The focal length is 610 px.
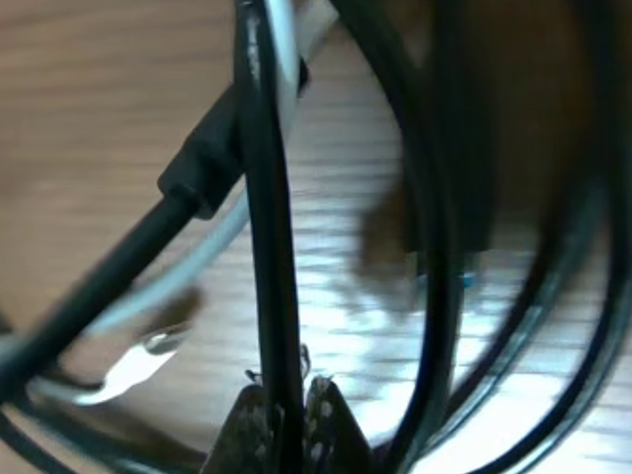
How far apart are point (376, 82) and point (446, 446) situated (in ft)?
0.241

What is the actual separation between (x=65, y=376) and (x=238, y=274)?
0.061 m

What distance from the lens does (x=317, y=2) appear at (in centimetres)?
10.5

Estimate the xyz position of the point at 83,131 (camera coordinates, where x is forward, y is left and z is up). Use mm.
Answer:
(129, 50, 23)

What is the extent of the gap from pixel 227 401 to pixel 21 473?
7.6cm

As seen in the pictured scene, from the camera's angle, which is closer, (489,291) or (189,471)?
(489,291)

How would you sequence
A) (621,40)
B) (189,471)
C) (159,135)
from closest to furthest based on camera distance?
(621,40) → (159,135) → (189,471)

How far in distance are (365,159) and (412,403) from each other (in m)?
0.050

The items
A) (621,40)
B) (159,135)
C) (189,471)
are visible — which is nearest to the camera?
(621,40)

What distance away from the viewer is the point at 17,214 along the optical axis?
14.2 centimetres

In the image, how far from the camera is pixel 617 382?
0.112 metres

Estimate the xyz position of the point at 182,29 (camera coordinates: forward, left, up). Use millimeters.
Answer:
(116, 26, 40)

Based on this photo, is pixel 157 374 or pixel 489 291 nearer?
pixel 489 291

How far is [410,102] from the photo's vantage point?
0.352 ft

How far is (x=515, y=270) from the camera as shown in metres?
0.111

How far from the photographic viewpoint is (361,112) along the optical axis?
11.1 centimetres

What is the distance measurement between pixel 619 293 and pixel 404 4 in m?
0.061

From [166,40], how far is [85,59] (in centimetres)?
2.0

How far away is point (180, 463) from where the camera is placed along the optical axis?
150mm

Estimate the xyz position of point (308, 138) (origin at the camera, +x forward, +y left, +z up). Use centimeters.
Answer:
(11.5, 0.2, 1.8)

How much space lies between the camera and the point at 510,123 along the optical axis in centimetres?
10.4

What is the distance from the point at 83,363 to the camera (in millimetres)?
150
